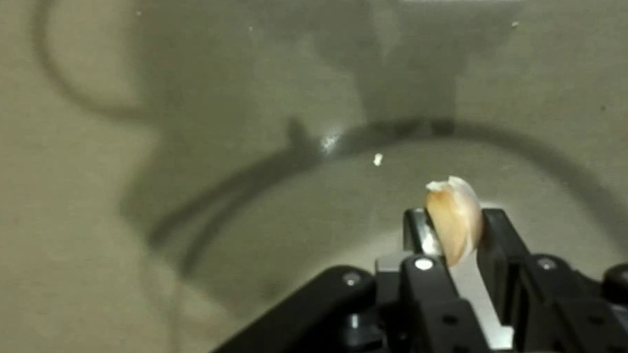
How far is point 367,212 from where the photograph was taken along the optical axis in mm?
218

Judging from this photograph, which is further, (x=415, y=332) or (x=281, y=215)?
(x=281, y=215)

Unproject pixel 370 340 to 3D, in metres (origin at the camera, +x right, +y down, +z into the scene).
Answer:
(0.014, 0.039, 0.119)

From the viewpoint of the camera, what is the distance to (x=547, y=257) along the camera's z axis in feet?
0.42

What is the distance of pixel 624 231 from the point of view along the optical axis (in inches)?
7.87

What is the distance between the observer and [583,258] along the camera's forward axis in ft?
0.68

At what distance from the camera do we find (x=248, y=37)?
0.21 metres

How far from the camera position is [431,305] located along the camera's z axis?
0.10 meters

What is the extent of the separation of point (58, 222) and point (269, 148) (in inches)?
4.20

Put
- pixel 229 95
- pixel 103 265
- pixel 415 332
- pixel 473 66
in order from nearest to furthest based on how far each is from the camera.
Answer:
pixel 415 332
pixel 473 66
pixel 229 95
pixel 103 265

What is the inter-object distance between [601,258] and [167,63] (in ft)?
0.65

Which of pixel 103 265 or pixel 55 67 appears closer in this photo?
pixel 55 67

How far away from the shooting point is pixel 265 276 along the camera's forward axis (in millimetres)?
235

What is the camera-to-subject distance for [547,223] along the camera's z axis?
20.5 cm

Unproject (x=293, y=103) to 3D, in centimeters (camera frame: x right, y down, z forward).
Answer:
(-0.8, -3.0, 21.2)

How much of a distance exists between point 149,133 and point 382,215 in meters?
0.10

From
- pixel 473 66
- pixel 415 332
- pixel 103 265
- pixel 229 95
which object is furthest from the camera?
pixel 103 265

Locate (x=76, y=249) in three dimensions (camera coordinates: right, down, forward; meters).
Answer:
(-0.110, 0.034, 0.248)

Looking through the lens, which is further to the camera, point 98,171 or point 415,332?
point 98,171

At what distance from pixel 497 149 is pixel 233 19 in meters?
0.12

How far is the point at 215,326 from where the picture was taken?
0.811 feet

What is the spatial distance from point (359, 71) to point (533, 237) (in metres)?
0.10
